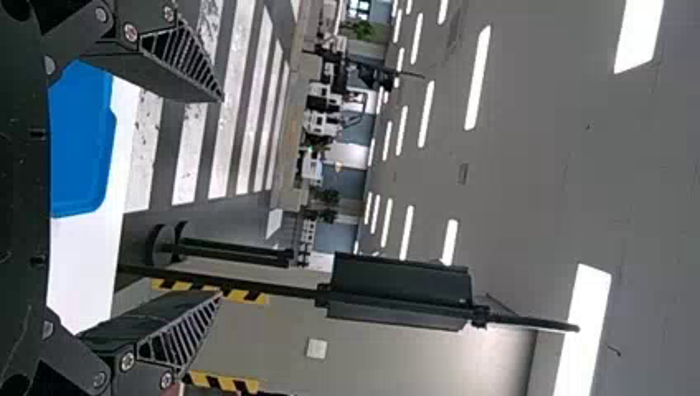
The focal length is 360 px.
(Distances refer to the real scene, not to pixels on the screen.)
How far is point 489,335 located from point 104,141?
2562 mm

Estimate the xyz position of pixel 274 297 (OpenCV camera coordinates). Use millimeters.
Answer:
(-497, 667, 2335)

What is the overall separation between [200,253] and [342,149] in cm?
901.8

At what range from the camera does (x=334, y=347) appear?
7.754ft

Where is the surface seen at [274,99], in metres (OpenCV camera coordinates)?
(-1.126, -1.430, 5.289)

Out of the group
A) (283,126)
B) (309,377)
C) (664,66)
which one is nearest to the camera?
(664,66)

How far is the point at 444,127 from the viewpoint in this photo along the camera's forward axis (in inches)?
206.77

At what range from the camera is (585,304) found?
2075 millimetres

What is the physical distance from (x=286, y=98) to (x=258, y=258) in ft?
14.396

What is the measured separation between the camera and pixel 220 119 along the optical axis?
313.8 cm

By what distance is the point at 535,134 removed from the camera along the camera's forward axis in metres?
2.875

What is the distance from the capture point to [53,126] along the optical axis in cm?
39.5

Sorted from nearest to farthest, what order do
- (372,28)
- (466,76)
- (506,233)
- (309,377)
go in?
(309,377) < (506,233) < (466,76) < (372,28)

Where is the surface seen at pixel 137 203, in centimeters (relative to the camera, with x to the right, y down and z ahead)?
(-120.5, 4.4, 200.9)

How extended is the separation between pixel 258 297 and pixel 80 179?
2.062 meters

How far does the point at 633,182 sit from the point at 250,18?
3.427 meters

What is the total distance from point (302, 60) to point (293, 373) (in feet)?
19.134

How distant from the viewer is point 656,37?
1.881 meters

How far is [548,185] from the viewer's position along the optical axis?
8.524 feet

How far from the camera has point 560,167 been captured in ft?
8.208

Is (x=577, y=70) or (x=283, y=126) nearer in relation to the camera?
(x=577, y=70)

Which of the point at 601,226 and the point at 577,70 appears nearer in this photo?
the point at 601,226

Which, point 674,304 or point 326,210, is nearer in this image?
point 674,304
